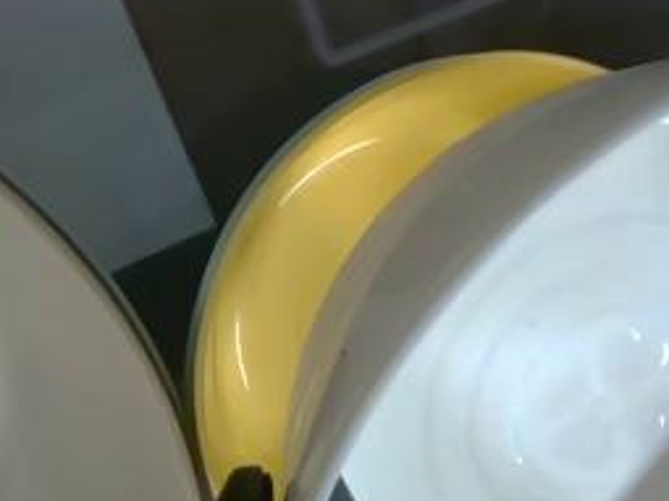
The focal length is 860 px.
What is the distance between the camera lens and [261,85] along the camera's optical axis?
0.671 ft

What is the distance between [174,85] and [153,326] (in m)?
0.06

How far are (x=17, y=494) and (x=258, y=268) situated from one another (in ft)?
0.23

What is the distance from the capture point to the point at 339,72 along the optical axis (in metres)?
0.21

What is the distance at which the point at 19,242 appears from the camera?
135 millimetres

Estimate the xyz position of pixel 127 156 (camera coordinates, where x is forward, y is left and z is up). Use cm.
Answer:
(19.7, 4.9, 2.2)

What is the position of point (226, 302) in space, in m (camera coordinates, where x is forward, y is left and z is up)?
(0.160, 0.020, -0.010)

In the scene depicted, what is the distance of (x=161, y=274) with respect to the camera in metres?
0.20

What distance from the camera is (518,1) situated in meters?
0.22

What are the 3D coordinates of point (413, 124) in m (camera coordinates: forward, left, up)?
(0.167, -0.015, 0.025)

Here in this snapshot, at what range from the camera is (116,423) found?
0.504ft

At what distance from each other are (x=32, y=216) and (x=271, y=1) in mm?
96

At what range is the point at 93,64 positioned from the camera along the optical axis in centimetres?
19.1

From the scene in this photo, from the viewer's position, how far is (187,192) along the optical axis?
7.97 inches

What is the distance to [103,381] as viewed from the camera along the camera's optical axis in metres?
0.15
